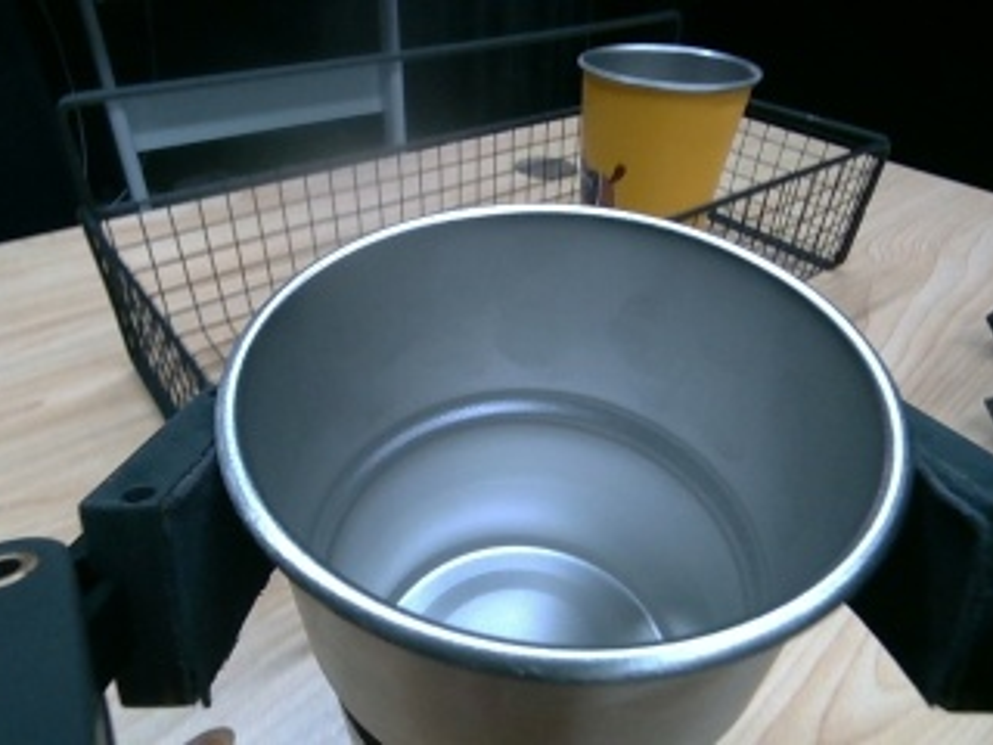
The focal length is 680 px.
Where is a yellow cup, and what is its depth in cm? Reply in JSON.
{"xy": [668, 91], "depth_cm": 28.8}
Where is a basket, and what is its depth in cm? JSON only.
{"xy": [252, 225], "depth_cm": 43.3}
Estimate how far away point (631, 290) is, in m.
0.098
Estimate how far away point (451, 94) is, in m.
2.281
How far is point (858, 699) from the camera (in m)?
0.193
